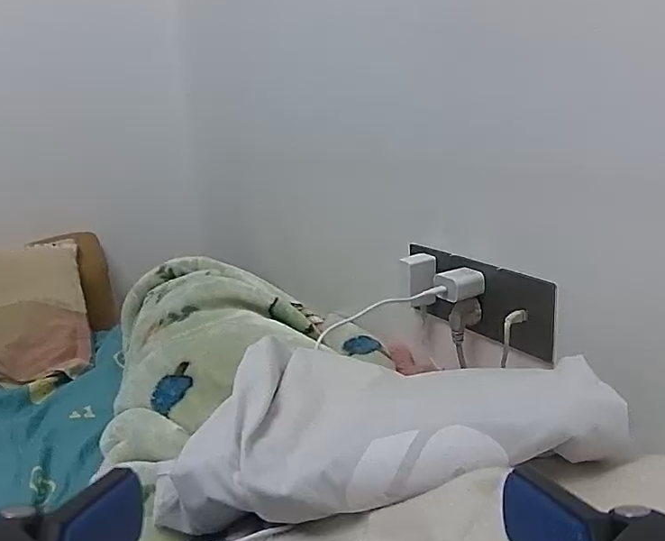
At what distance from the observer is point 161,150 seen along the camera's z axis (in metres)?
1.712

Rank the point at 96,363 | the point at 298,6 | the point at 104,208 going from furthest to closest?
the point at 104,208 > the point at 96,363 > the point at 298,6

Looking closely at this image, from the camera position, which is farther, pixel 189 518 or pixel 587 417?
pixel 189 518

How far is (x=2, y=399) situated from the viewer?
1085mm

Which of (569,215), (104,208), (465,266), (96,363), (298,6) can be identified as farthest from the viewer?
(104,208)

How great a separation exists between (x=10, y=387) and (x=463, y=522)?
1.083 m

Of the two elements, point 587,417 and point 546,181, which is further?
point 546,181

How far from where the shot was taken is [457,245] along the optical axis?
79.8 cm

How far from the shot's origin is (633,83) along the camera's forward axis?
529 millimetres

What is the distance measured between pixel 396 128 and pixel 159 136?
100.1 centimetres

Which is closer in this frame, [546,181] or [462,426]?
[462,426]

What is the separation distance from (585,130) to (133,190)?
1334mm

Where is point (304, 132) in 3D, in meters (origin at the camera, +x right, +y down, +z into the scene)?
(-0.047, -0.234, 1.116)

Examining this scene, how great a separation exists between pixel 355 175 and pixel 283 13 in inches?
13.75

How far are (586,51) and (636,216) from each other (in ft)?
0.528

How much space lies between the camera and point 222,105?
4.752 ft

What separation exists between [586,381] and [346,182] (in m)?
0.668

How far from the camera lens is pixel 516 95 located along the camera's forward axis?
664mm

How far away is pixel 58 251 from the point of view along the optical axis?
1.491m

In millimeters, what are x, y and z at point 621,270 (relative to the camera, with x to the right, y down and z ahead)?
(267, -3, 580)

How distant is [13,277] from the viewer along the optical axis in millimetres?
1363

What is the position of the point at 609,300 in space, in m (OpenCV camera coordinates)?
(0.263, 0.026, 0.598)

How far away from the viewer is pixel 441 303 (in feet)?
2.686
